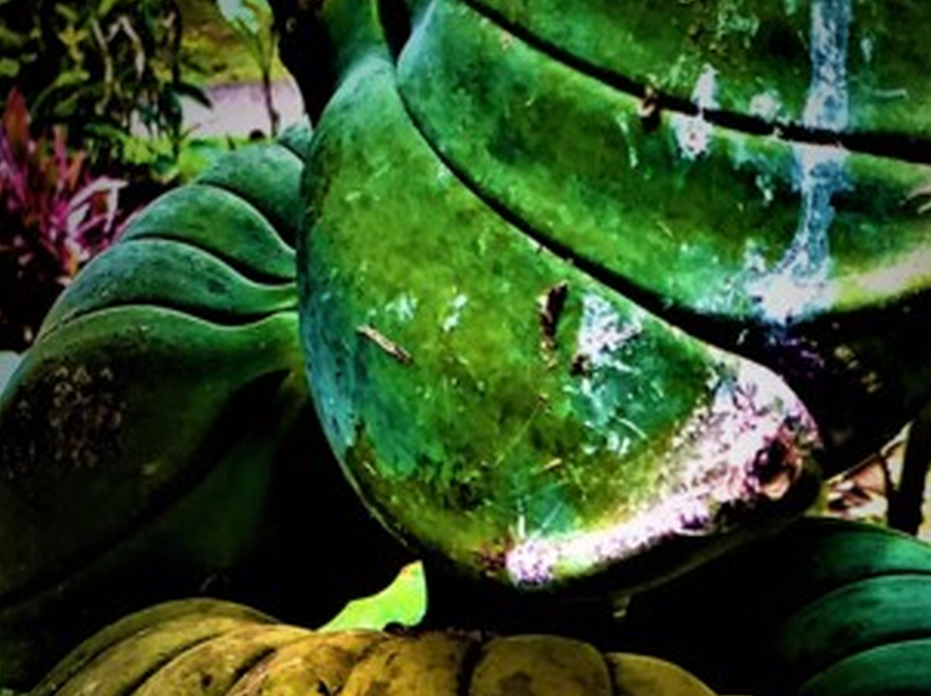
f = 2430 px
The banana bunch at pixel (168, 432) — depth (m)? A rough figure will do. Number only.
0.76
